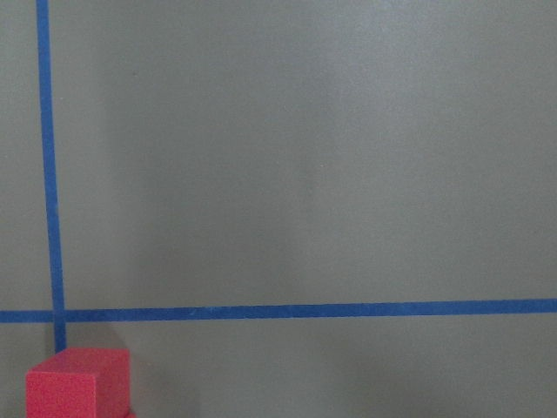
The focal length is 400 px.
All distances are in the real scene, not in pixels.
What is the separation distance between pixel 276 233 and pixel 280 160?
0.055 metres

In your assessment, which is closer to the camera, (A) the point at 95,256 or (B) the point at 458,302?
(B) the point at 458,302

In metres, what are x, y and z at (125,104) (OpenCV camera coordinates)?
(-0.119, -0.080, 0.312)

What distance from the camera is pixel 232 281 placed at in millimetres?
306

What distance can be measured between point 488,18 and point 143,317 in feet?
1.113

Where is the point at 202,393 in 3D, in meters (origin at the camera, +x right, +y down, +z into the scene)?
(-0.059, 0.143, 0.309)

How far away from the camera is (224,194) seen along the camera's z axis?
306 millimetres

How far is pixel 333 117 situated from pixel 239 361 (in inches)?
7.79

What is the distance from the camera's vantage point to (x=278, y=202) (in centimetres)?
30.2

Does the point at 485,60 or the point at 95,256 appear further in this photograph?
the point at 95,256

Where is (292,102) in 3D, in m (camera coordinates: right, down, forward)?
(0.011, -0.079, 0.300)

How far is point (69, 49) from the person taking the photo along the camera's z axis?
31.6 centimetres

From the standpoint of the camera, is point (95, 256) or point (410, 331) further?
point (95, 256)

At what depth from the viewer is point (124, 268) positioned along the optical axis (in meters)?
0.313

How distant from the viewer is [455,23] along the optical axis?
289 mm

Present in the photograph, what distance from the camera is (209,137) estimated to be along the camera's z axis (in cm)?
30.6

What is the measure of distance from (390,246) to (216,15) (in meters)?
0.217

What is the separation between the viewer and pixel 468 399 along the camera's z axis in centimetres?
29.1

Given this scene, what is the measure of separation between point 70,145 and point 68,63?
0.065m

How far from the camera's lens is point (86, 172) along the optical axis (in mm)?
315

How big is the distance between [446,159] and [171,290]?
228 mm
